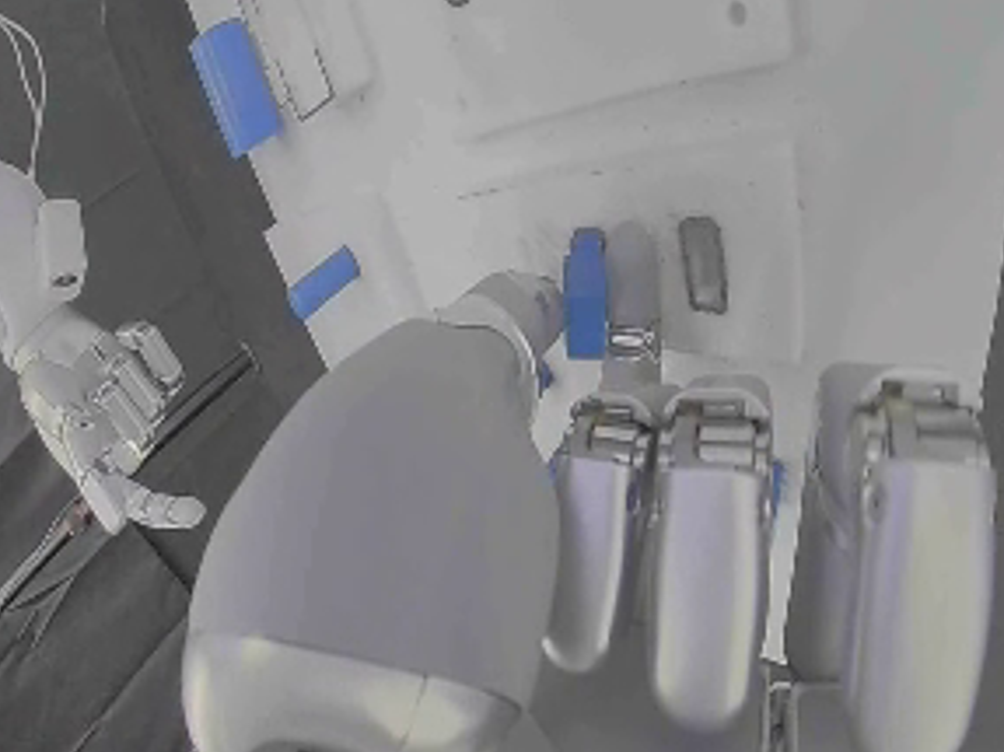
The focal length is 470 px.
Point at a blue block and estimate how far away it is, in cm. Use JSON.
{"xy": [229, 68], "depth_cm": 21.6}
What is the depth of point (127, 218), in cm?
83.0
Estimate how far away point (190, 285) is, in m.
0.943
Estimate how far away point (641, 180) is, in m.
0.125
